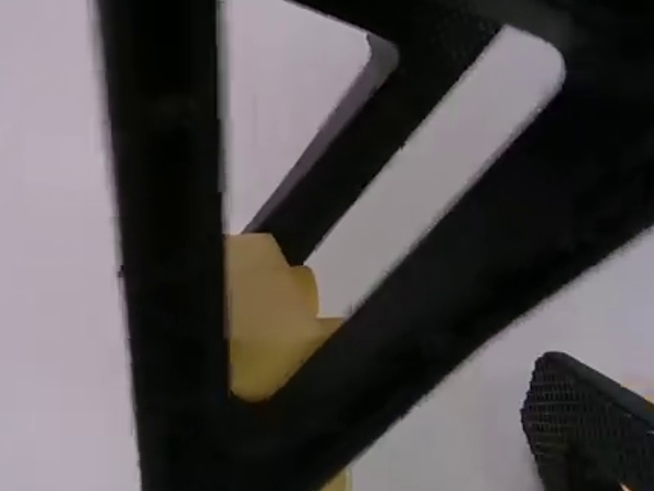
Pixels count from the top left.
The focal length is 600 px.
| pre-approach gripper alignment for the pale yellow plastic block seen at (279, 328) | right by 0.3 cm, up by 2.9 cm |
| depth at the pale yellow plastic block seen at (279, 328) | 6.5 cm |
